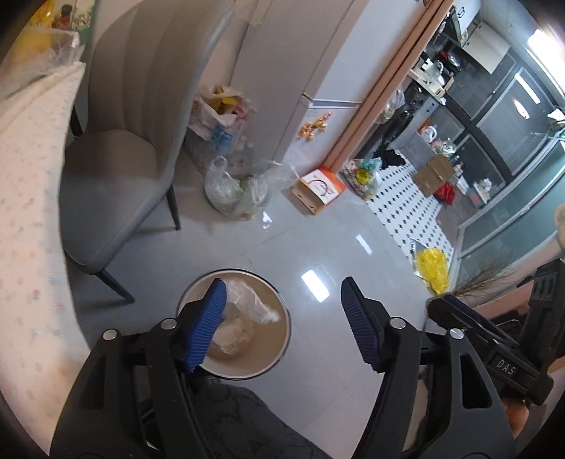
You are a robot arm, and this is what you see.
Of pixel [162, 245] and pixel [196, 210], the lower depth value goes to pixel [162, 245].
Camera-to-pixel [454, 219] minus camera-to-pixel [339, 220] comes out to ninety centimetres.
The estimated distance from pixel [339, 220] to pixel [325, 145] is forty-five centimetres.
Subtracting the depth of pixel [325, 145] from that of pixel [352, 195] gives thirty-four centimetres.
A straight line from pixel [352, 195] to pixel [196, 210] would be one hundred four centimetres long.
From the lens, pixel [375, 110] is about ninety-five centimetres away.
